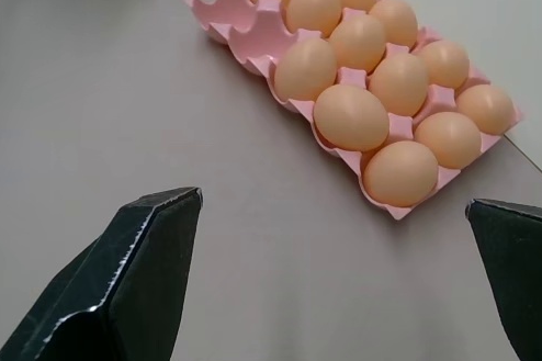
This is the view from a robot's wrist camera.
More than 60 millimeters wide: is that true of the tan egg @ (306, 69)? no
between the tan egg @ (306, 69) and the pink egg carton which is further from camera the pink egg carton
